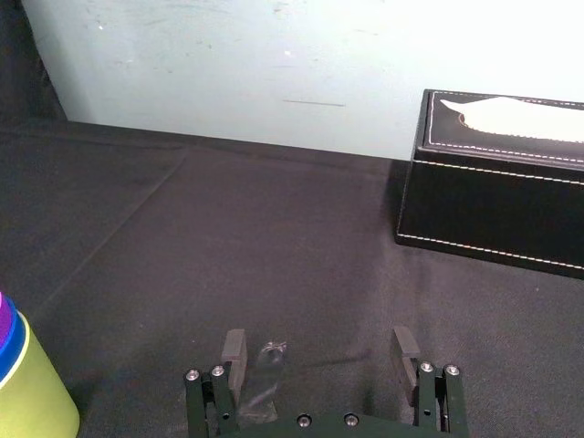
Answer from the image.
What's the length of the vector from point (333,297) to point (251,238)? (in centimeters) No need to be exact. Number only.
10
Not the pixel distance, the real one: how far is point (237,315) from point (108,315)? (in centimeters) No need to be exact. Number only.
10
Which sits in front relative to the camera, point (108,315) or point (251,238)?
point (108,315)
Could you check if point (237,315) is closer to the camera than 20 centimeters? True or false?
False.
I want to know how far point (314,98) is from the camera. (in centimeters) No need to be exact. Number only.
70
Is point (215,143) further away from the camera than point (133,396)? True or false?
True.
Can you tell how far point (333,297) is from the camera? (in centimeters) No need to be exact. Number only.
28
